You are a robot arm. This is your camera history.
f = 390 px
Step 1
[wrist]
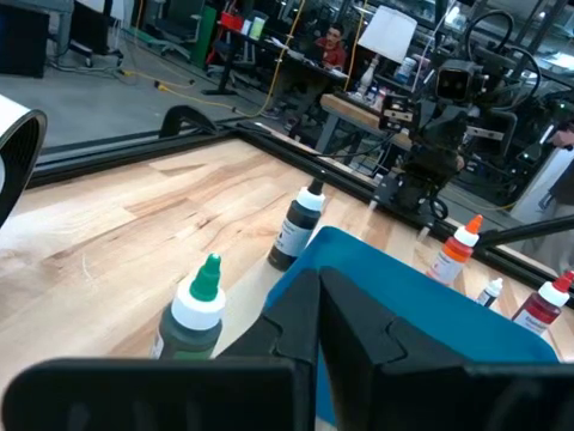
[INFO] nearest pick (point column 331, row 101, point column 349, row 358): Point column 349, row 358
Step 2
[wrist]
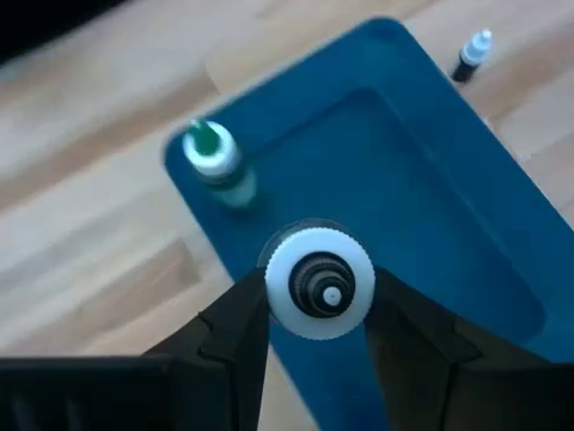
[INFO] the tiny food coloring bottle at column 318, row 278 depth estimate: 9 centimeters
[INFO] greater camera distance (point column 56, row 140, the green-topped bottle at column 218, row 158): Point column 56, row 140
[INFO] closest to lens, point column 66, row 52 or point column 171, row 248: Point column 171, row 248
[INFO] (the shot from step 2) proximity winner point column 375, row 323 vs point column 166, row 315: Point column 375, row 323
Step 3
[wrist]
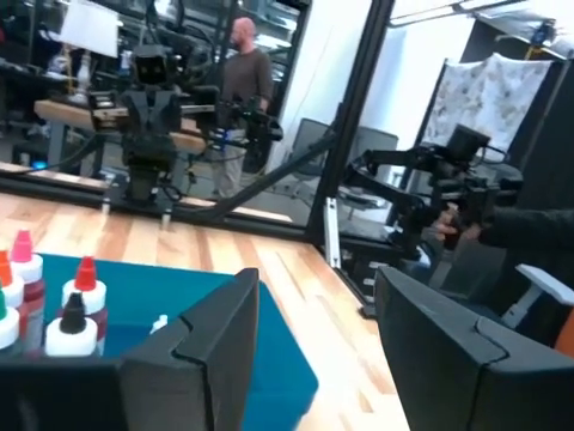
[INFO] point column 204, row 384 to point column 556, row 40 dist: 514 centimeters
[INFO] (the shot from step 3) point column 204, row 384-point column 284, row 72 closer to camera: Point column 204, row 384
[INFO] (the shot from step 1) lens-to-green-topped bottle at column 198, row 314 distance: 20 centimeters
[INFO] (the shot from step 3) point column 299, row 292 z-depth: 60 centimeters
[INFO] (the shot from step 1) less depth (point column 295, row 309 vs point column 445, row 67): Point column 295, row 309
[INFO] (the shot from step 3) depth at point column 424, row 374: 8 centimeters
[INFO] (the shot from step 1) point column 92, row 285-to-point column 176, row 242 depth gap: 9 centimeters
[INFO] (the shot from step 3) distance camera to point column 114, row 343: 38 centimeters
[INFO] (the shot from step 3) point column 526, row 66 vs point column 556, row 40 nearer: Point column 526, row 66
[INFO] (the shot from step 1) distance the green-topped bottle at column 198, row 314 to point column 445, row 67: 51 centimeters
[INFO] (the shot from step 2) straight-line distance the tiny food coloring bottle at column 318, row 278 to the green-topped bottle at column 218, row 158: 14 centimeters
